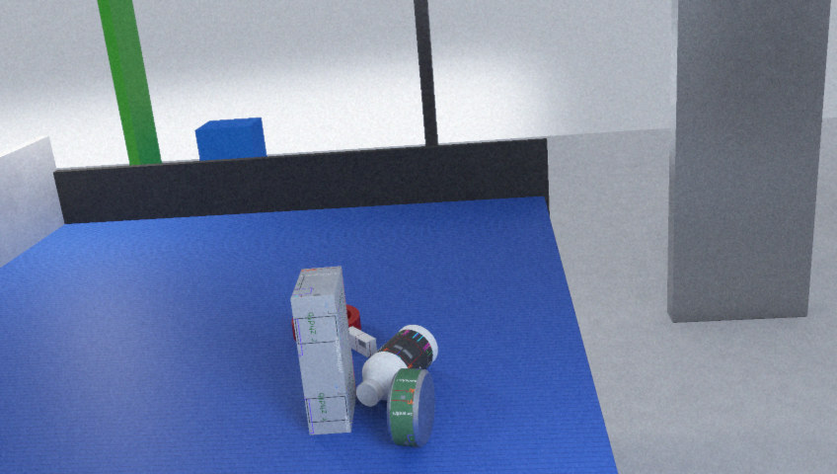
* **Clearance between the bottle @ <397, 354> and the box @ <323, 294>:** 6 mm
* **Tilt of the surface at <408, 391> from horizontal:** 36°
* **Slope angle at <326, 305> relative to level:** 90°
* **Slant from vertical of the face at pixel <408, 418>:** 15°
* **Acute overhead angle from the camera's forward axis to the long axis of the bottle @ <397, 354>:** 28°
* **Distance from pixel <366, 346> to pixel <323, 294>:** 244 mm
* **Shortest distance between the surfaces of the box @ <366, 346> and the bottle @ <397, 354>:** 44 mm
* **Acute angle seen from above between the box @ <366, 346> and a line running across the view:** 53°
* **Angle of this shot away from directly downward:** 71°
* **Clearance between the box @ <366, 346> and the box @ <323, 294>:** 99 mm
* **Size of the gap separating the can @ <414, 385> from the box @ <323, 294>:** 61 mm
